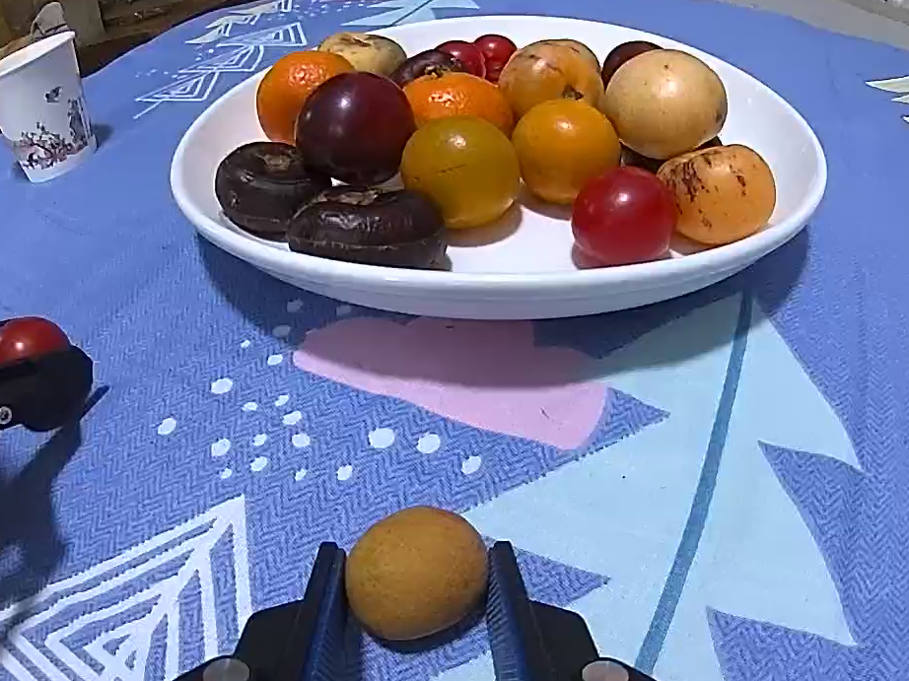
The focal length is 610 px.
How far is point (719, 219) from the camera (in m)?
0.16
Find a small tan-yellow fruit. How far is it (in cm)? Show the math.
Location: (417, 572)
Edge pixels: (389, 515), (444, 632)
Size in pixels = √((444 − 389)² + (632 − 515)²) = 129 px
Real size ≈ 2.5 cm
Depth = focal length × real size ÷ size in pixels = 610 × 2.5 ÷ 129 = 11.8 cm
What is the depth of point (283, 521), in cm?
14.4
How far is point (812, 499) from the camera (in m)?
0.13
